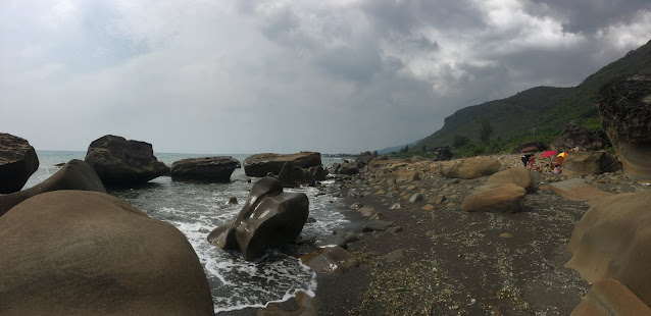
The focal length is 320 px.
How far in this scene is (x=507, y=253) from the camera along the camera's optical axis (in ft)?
19.4

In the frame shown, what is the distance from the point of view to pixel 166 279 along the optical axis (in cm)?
291

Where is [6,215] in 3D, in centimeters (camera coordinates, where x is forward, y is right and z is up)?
(332, -335, -61)

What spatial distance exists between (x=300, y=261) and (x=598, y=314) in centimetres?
519

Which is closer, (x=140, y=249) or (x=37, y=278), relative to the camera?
(x=37, y=278)

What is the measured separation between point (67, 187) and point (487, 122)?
8576 cm

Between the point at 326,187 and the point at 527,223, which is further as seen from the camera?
the point at 326,187

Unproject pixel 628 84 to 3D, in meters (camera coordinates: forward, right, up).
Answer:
(9.51, 9.10, 2.22)

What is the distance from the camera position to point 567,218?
727 centimetres

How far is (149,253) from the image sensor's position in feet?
10.1

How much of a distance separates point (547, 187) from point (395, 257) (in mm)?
7233

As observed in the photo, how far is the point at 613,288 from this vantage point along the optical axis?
10.6ft

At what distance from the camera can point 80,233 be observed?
307cm

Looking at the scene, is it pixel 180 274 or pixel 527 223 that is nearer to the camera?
pixel 180 274

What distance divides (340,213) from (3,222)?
10599 millimetres

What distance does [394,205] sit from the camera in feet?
40.3

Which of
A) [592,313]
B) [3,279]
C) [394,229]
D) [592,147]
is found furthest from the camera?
[592,147]

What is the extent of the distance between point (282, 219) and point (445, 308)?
171 inches

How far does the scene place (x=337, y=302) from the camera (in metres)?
5.18

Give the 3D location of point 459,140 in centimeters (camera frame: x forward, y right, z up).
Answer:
(7769, 3296, 439)

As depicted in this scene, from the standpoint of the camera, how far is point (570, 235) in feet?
20.3

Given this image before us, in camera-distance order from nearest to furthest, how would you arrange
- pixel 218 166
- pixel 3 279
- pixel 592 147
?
1. pixel 3 279
2. pixel 592 147
3. pixel 218 166

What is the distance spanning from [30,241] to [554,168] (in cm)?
1805
